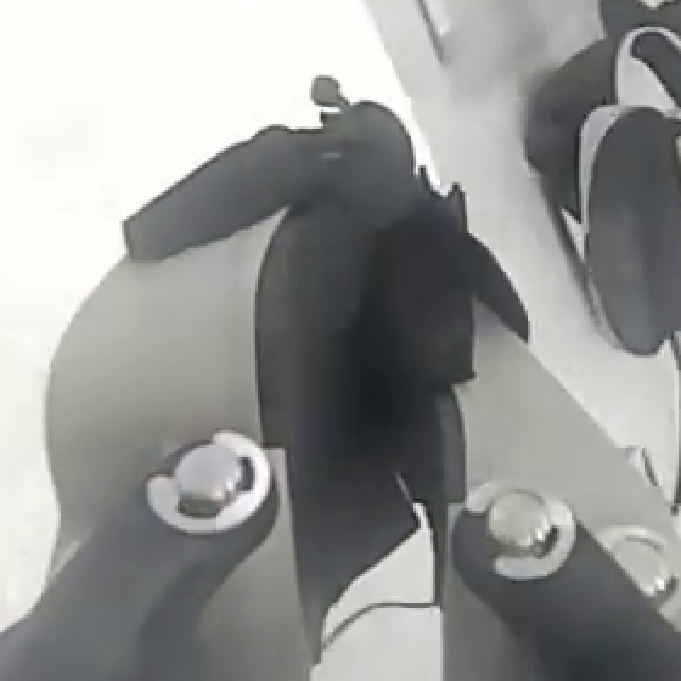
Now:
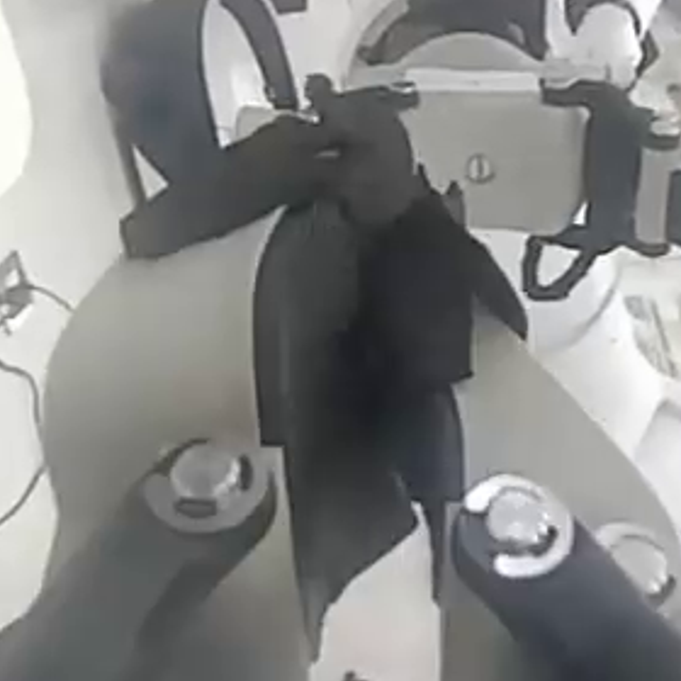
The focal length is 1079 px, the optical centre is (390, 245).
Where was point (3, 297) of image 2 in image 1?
hidden
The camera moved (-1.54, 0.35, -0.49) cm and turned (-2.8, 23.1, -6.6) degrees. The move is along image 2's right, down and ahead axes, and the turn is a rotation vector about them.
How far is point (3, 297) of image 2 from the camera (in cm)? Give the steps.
Match in image 1: hidden, so can't triangulate
Estimated depth ≈ 188.4 cm
